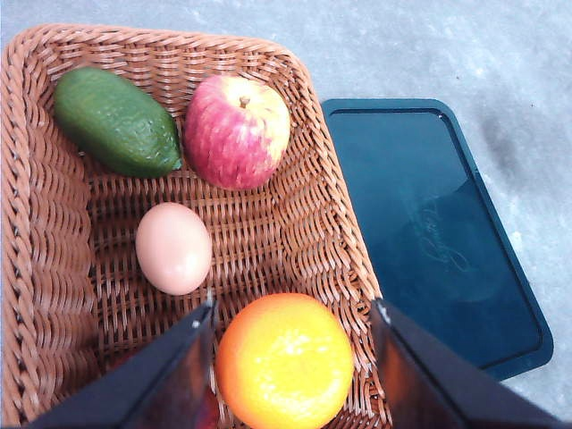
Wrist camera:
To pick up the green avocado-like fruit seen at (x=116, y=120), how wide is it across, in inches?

2.1 inches

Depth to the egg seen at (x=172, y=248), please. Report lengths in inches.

9.4 inches

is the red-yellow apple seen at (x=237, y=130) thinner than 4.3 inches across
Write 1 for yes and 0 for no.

1

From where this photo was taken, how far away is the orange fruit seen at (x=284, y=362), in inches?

8.4 inches

